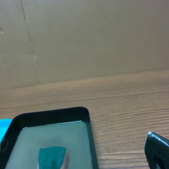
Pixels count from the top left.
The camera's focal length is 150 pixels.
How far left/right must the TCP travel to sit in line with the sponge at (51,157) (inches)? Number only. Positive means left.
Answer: 1.4
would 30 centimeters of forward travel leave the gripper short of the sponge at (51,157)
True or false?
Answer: false
